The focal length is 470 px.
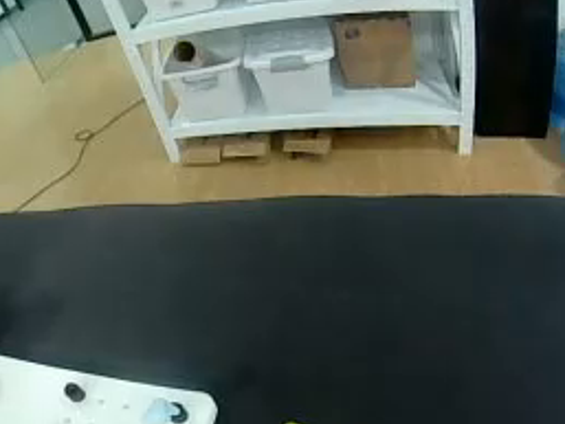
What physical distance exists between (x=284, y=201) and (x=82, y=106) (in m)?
2.342

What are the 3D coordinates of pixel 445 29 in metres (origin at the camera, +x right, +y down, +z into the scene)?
(0.720, -0.744, 1.747)

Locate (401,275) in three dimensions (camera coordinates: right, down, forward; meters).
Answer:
(0.091, 0.044, 0.340)

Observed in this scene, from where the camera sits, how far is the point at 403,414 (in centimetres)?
26.1

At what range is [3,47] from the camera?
336.1 centimetres

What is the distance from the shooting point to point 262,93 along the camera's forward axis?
1579 millimetres

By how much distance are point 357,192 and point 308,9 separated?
1.961 feet

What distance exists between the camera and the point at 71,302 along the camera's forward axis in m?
0.361

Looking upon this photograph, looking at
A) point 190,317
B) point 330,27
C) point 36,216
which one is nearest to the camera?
point 190,317

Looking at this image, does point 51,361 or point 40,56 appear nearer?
point 51,361

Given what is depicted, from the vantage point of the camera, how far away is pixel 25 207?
178.5 cm

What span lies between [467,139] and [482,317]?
142.9 cm

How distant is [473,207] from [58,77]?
3.117m

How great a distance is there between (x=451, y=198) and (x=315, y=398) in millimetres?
214

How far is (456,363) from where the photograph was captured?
0.922 feet

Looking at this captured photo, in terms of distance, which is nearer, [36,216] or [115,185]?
[36,216]

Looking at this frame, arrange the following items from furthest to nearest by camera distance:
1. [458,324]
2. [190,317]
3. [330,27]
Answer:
[330,27]
[190,317]
[458,324]

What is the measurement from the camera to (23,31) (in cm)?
304.2

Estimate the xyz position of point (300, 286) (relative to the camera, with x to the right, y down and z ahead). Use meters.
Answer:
(0.014, 0.054, 0.344)

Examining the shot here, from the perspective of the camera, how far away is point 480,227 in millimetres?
363

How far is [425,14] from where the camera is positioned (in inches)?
69.01

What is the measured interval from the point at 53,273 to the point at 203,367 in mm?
188

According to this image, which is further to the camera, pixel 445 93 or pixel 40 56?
pixel 40 56
